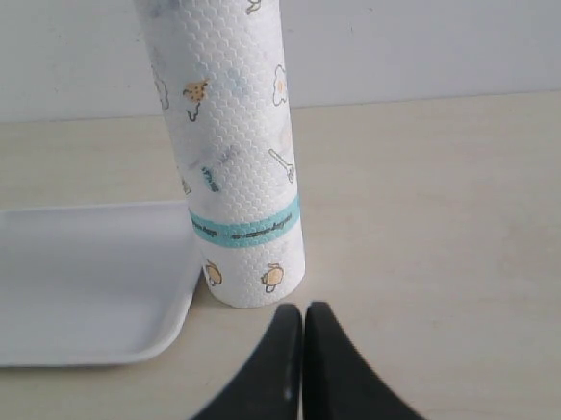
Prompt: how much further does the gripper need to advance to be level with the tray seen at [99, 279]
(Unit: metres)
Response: 0.261 metres

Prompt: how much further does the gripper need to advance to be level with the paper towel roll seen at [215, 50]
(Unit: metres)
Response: 0.171 metres

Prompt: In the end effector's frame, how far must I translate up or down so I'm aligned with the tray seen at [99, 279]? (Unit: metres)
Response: 0.124 metres down

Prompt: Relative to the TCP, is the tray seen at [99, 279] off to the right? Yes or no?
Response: no

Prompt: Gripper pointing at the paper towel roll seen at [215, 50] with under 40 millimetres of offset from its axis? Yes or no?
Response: no

